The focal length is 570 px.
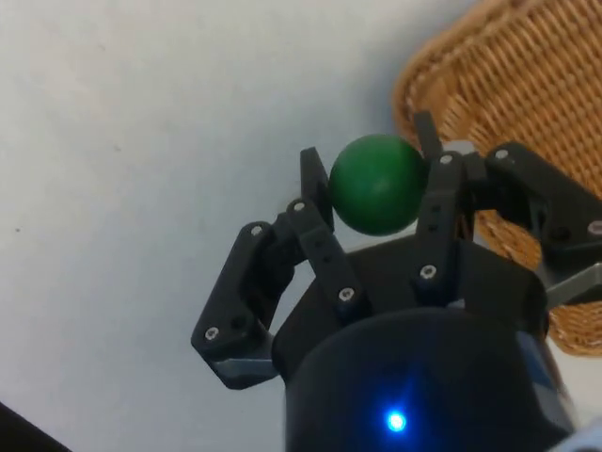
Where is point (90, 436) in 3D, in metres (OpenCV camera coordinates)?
(-0.223, 0.211, 0.608)

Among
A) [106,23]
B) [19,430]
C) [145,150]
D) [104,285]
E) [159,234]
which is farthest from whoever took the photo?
[19,430]

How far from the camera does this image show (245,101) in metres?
0.364

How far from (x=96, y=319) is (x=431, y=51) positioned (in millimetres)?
358

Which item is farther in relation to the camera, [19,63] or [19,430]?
[19,430]

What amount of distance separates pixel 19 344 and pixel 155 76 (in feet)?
0.984

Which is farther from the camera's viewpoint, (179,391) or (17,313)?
(179,391)

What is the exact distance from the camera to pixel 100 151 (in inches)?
15.25

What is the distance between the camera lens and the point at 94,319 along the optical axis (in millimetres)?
493

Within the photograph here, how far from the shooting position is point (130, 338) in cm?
50.9

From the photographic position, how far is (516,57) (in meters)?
0.334

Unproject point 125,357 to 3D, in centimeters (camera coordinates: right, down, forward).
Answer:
(-16.2, 11.1, 52.5)

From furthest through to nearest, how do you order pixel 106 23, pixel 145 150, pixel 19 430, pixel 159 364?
pixel 19 430
pixel 159 364
pixel 145 150
pixel 106 23

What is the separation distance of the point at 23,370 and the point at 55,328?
0.247 ft

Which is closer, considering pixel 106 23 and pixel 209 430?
pixel 106 23

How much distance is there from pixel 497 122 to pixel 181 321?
0.986 feet

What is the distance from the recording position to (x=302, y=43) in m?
0.341

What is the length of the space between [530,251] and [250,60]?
21.9 cm

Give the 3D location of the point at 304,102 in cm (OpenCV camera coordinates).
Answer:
(0.1, -8.5, 36.4)

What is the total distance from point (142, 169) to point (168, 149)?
0.026 meters

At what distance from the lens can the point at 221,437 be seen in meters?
0.608

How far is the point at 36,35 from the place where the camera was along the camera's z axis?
33.8cm

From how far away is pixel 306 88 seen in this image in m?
0.358
